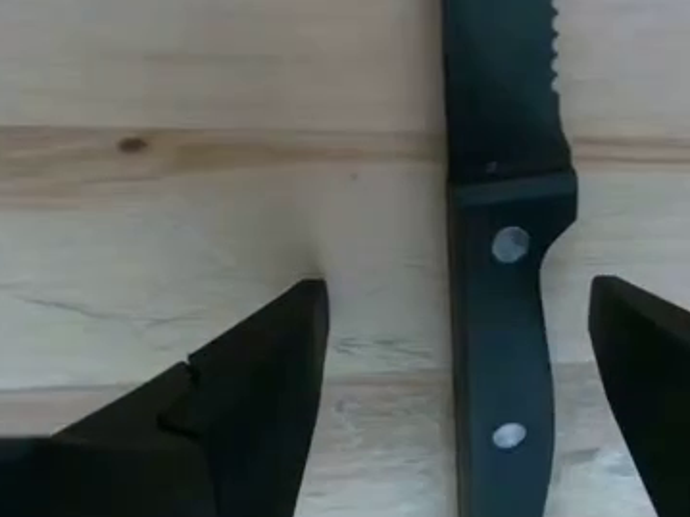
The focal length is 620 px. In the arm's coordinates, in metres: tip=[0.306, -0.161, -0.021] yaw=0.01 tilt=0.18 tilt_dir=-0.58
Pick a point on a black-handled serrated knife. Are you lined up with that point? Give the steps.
Black-handled serrated knife: at (500, 223)
Spot straight below the gripper: (451, 299)
Offset right in the picture ≈ 0.004 m
Offset up in the picture ≈ 0.020 m
Picture right, in the arm's axes = (cos(yaw), sin(yaw)) = (cos(0.01), sin(0.01)) = (1.000, 0.010)
Picture up, in the arm's axes = (-sin(yaw), cos(yaw)) = (-0.010, 1.000)
Move = offset right × picture right + offset up × picture up = 0.004 × (1.000, 0.010) + 0.020 × (-0.010, 1.000) = (0.004, 0.020) m
Goal = tip + move = (0.306, -0.161) + (0.004, 0.020) = (0.310, -0.141) m
Length of the move = √(0.004² + 0.020²) = 0.02040 m
Lined up (within 0.02 m)? 0.02040 ≥ 0.02, so no
